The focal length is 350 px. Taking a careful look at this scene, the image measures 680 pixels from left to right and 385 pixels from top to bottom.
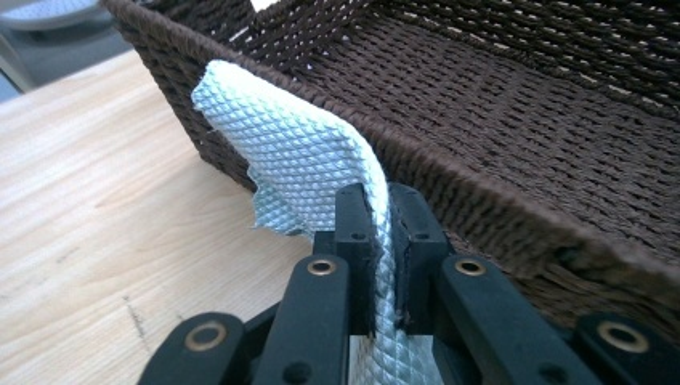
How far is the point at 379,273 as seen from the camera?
0.276 ft

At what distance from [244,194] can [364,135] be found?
0.161 metres

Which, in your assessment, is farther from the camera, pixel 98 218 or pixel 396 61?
pixel 396 61

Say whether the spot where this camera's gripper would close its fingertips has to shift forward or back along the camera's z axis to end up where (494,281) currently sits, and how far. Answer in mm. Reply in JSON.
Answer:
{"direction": "back", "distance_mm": 46}

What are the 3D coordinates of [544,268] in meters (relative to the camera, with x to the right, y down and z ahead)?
(0.068, 0.025, 0.114)

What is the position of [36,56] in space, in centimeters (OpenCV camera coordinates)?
(-121.7, -54.2, 138.6)

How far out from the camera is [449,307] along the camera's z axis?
0.221 feet

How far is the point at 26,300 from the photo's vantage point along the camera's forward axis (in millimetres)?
206

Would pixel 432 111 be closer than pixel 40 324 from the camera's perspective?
No

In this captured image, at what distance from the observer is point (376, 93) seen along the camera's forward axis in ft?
0.957

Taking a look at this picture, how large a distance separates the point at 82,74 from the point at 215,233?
25.2 cm

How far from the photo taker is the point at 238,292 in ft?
0.675

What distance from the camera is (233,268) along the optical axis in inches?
8.46

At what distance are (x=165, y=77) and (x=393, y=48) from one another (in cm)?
21.2

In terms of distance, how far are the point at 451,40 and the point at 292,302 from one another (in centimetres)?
34.2

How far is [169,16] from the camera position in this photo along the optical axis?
19.9 centimetres

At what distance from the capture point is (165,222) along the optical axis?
0.777 ft

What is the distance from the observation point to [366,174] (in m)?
0.100

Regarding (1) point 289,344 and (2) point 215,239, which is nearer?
(1) point 289,344

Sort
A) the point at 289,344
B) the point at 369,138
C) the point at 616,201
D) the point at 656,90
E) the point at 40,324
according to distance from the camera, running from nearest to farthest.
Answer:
the point at 289,344 < the point at 369,138 < the point at 40,324 < the point at 616,201 < the point at 656,90

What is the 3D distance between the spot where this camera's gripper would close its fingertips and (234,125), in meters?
0.058

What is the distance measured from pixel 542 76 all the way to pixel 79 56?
1.691 meters

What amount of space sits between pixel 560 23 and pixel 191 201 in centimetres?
32.2

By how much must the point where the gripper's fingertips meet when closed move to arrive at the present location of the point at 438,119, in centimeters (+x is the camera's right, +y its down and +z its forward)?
(6.7, -6.3, 15.9)

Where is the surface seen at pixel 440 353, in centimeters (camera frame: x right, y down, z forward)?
(2.1, 3.4, 7.3)

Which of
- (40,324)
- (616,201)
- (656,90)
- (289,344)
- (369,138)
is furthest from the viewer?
(656,90)

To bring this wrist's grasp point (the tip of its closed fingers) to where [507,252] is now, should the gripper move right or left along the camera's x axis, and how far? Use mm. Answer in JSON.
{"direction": "right", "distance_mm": 48}
